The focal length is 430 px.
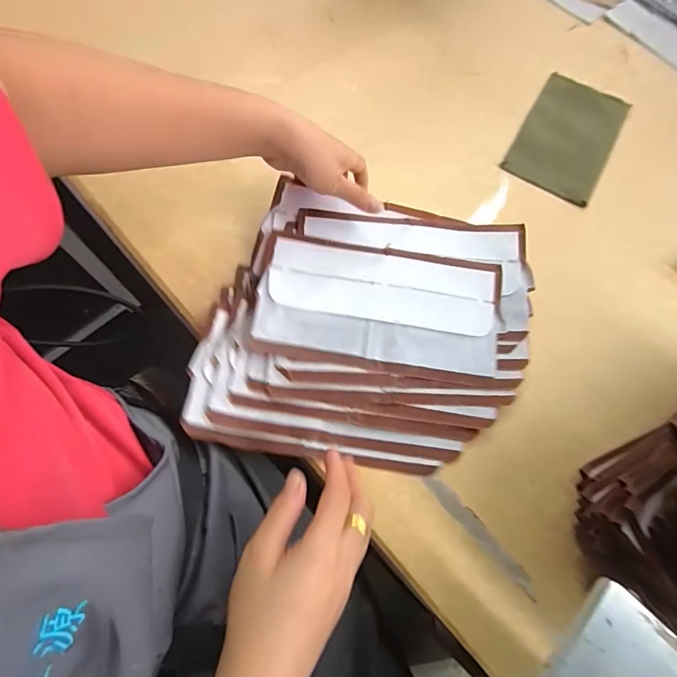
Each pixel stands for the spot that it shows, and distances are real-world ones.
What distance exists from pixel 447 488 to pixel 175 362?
0.40 metres

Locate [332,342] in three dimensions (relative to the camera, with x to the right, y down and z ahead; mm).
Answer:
(-6, 4, 396)

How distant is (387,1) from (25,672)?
0.77 meters

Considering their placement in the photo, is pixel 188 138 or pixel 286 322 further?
pixel 286 322

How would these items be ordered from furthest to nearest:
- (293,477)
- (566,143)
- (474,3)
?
(474,3)
(566,143)
(293,477)

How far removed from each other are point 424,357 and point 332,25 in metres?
0.50

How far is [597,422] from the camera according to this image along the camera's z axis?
0.41 meters

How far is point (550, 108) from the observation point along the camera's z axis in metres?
0.54

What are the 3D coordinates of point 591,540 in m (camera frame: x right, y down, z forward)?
(0.197, 0.157, 0.335)

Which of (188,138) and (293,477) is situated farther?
(188,138)

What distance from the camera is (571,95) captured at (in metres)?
0.54

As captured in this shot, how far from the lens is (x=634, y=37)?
23.16 inches

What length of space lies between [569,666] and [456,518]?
0.462 feet

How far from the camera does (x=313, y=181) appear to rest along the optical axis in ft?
1.28

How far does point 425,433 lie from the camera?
0.39 m

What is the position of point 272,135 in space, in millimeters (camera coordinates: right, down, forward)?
(-53, -164, 349)

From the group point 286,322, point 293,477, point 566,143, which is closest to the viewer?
point 293,477

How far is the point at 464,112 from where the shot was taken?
527 mm

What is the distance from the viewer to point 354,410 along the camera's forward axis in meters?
0.39

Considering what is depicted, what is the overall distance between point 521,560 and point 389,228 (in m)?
0.33

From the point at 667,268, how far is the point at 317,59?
1.606 ft

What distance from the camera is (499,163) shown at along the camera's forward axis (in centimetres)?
50.4

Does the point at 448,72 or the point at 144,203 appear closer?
the point at 144,203
